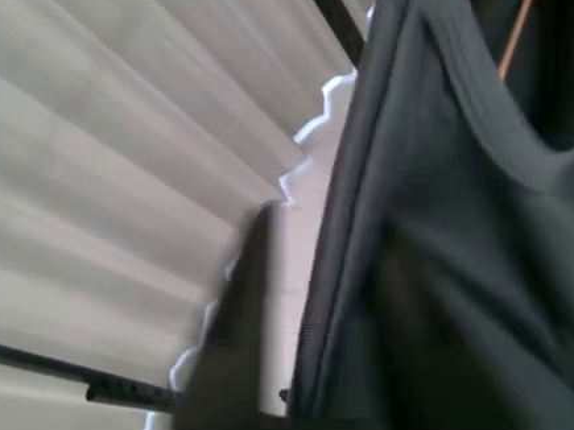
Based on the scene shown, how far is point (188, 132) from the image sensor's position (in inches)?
51.87

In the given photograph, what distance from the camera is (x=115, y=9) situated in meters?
1.09

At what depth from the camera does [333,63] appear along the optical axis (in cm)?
171.4

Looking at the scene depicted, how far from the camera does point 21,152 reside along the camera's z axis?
1.03 m

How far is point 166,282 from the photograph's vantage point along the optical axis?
1395 millimetres

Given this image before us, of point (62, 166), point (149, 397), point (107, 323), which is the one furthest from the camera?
point (107, 323)

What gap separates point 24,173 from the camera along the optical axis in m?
1.04

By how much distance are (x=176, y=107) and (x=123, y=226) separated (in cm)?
38.4

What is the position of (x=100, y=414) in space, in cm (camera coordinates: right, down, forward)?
(-58.3, 62.8, 131.5)

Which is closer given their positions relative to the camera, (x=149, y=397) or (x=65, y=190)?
(x=149, y=397)

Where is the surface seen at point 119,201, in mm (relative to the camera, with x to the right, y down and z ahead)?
(-486, -40, 1239)

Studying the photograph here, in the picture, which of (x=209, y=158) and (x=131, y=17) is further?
(x=209, y=158)

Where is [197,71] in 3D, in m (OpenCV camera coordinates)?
(-0.268, -0.429, 1.291)

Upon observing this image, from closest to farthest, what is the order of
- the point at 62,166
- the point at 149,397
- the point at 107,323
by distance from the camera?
the point at 149,397
the point at 62,166
the point at 107,323

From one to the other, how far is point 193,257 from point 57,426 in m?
0.64

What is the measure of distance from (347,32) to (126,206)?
2.688ft

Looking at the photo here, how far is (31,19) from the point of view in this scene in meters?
0.97

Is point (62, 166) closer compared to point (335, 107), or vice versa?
point (62, 166)

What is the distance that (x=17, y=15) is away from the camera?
37.45 inches

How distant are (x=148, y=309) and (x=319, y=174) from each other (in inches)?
29.96

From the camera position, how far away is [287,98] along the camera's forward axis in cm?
158.3

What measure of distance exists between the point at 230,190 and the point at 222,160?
0.427ft

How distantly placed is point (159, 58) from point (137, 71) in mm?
75
